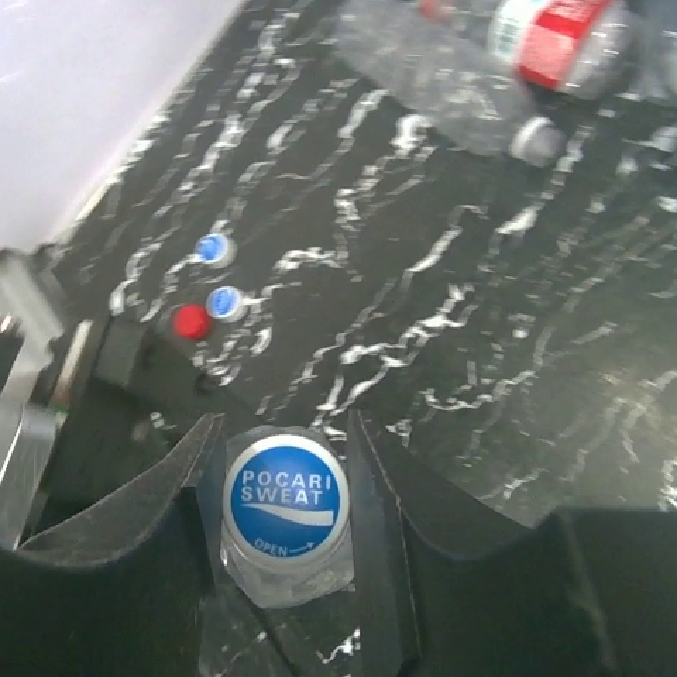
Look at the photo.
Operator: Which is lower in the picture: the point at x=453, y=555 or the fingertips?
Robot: the point at x=453, y=555
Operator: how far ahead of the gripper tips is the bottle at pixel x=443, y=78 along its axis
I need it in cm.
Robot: 35.1
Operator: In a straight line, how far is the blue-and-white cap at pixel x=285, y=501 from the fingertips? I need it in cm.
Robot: 1.9
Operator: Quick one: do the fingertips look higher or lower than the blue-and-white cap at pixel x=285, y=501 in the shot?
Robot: higher
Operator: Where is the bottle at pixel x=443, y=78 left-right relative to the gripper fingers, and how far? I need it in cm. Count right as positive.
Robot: 11.3
